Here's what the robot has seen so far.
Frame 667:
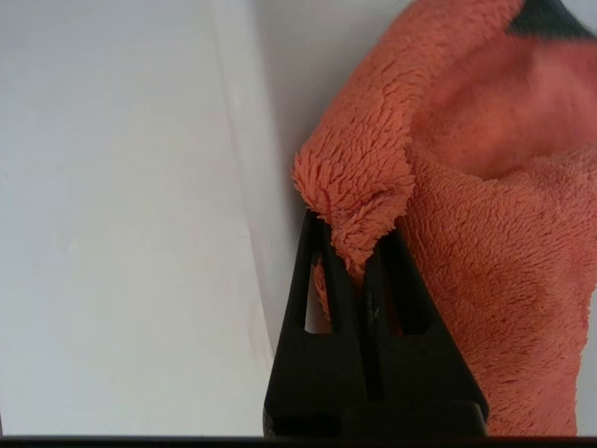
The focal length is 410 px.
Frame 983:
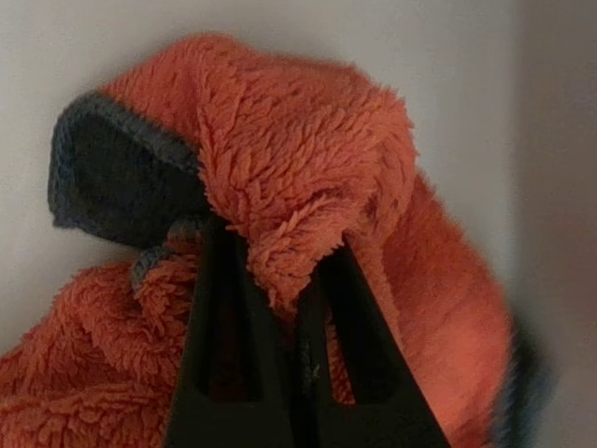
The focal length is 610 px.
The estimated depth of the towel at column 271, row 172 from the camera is 0.11 m.
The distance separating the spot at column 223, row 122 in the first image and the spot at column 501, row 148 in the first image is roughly 0.13 m.
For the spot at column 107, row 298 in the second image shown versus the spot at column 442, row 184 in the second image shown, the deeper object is the spot at column 442, row 184 in the second image shown.
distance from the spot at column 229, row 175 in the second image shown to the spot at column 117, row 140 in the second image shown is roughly 0.03 m
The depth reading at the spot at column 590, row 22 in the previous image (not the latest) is 0.18 m.
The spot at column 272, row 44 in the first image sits 0.19 m from the camera.
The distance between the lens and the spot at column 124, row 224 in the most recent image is 0.13 m.
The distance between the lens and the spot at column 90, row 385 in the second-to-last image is 0.23 m.
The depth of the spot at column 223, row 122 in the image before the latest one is 0.20 m.
